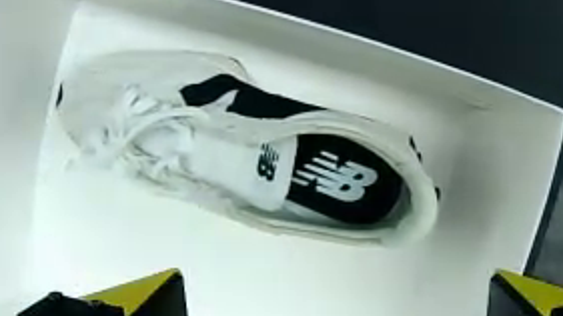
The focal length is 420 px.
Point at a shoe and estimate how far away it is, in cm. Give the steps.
Pixel: (175, 119)
Edge pixels: (224, 213), (269, 95)
Span in the image = √((269 − 224)² + (213 − 95)²) = 126 px
Actual span ≈ 8.2 cm
Depth = focal length × actual span / span in the image = 420 × 8.2 / 126 = 27.3 cm
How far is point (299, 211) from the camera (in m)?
0.300
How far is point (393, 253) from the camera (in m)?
0.349
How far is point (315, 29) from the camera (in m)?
0.204
